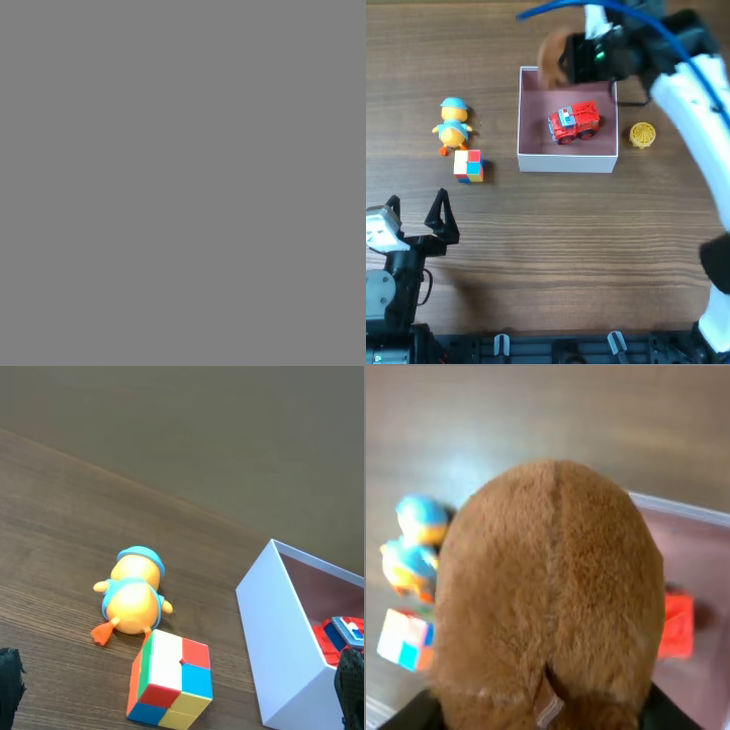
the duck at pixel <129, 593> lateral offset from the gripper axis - 4.5 cm left
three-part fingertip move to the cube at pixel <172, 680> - 0.5 cm left; 11.2 cm down; 9.6 cm forward
